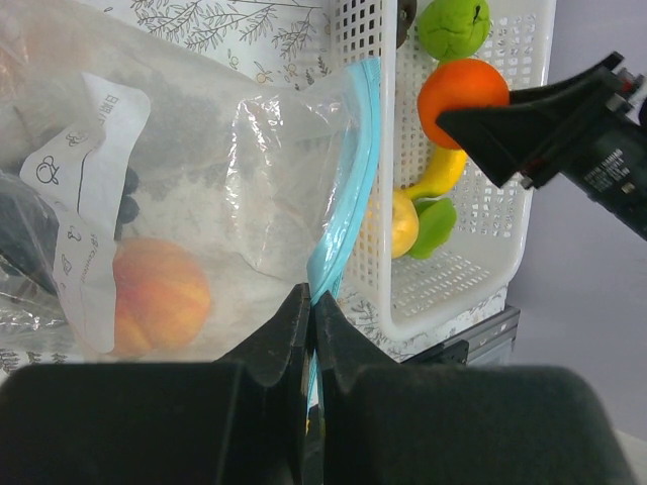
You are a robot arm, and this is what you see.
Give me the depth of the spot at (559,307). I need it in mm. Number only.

731

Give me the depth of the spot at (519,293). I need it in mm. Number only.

782

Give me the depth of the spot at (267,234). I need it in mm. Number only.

355

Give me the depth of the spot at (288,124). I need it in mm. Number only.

353

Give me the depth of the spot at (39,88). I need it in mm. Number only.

241

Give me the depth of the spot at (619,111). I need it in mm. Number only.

258

